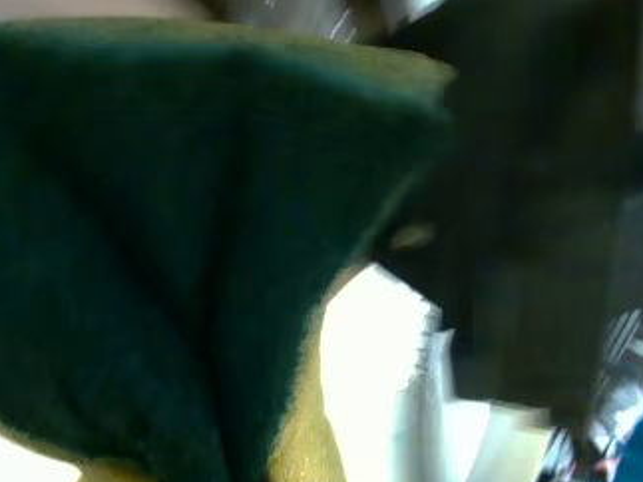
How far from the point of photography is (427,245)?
0.147 metres

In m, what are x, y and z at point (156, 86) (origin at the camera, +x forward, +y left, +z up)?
(0.084, 0.022, 0.020)

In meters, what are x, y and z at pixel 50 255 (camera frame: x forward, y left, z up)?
(0.084, 0.037, -0.002)

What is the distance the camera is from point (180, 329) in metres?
0.086

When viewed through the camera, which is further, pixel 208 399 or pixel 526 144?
pixel 526 144

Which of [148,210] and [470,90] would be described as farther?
[470,90]

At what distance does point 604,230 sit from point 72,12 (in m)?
0.126

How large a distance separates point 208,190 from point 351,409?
0.209 metres

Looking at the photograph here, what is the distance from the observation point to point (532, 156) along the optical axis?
0.420 ft

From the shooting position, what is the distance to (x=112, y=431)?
82 millimetres

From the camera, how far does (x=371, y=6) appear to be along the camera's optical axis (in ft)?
0.746

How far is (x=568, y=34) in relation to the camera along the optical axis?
0.124 m

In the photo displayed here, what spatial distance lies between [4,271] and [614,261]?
0.102 m

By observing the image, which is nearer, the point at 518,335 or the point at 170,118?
the point at 170,118

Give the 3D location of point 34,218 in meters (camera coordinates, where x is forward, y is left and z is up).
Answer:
(0.084, 0.039, 0.003)

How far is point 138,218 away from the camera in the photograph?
8.6 cm

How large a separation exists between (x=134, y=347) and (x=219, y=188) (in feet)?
0.080

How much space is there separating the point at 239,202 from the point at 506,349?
0.077 metres

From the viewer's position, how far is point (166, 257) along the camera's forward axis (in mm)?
87

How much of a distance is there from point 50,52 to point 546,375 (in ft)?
0.359

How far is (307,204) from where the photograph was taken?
8.8 cm
